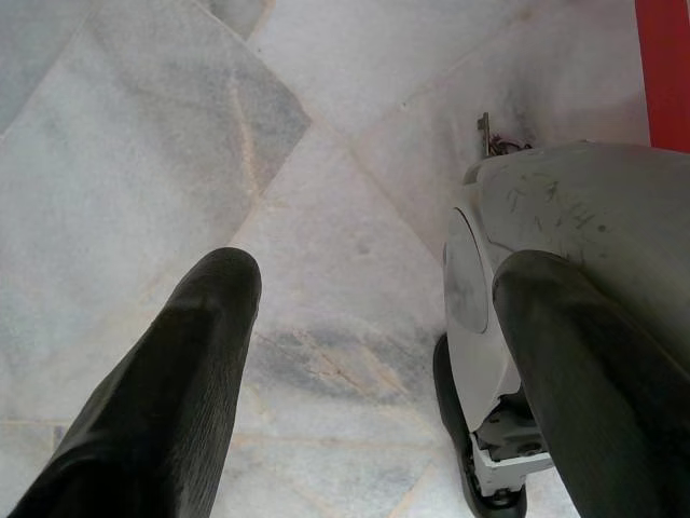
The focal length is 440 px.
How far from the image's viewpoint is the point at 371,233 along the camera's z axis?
1.653 ft

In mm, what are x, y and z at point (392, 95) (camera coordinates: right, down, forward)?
(55, -192, 499)

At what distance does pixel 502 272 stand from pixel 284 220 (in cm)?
43.2

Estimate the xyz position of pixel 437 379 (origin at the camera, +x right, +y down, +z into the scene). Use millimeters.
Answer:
(102, 129, 484)

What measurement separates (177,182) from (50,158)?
6.83 inches

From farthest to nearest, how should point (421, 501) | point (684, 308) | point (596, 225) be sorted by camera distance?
1. point (421, 501)
2. point (596, 225)
3. point (684, 308)

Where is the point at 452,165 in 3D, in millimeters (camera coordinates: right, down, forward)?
(121, -109, 490)

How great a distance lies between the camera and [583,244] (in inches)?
3.82

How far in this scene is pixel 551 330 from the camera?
0.076 metres

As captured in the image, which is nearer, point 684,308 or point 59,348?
point 684,308

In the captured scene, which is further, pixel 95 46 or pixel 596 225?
pixel 95 46

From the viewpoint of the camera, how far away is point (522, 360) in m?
0.088

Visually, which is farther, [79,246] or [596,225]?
[79,246]

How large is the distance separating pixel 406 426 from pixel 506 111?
0.373m

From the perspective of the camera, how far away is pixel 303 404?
0.516m

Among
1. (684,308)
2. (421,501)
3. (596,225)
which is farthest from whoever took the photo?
(421,501)

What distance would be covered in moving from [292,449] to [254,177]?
324mm

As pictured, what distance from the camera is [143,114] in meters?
0.534

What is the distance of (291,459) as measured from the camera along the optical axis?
20.35 inches

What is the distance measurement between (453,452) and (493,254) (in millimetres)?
395

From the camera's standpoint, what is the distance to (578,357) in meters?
0.068

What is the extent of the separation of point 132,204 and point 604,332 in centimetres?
56.2

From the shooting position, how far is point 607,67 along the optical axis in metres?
0.473
